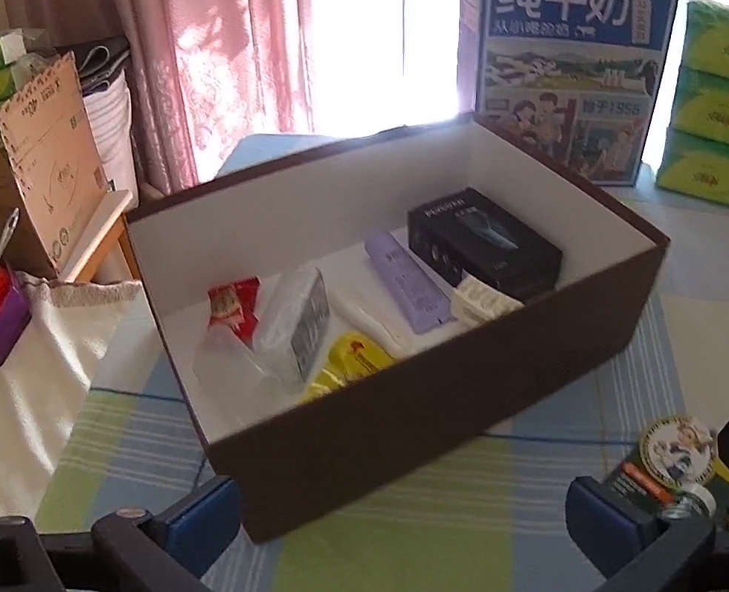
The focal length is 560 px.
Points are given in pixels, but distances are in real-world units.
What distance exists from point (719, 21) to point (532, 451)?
52.4cm

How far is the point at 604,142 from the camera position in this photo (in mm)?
587

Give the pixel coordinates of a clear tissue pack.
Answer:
[291, 324]

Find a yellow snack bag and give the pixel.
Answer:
(344, 364)

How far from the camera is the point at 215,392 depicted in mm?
412

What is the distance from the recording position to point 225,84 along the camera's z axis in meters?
1.537

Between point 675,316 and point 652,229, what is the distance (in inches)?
5.47

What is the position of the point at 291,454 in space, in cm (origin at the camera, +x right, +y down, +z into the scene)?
(-3.9, 8.1, 27.7)

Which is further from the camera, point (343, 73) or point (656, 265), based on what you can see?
point (343, 73)

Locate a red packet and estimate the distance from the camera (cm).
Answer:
(233, 306), 45.0 cm

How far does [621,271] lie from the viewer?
0.342m

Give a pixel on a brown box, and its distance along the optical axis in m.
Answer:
(437, 395), 0.314 m

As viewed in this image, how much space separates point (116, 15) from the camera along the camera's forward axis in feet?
4.527

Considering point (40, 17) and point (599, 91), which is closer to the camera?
point (599, 91)

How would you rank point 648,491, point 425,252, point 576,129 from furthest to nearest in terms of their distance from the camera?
point 576,129 > point 425,252 > point 648,491

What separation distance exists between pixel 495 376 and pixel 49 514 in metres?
0.333

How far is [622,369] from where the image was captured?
41.8 centimetres

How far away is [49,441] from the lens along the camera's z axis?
2.316 ft

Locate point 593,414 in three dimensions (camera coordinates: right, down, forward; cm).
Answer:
(17.3, 8.8, 38.7)

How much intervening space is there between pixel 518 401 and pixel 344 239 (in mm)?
240

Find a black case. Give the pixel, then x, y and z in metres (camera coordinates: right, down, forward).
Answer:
[481, 239], at (0.101, -0.050, 0.474)

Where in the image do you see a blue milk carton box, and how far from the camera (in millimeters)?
(567,68), 523 millimeters

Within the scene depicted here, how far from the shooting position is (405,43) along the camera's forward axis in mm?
1558
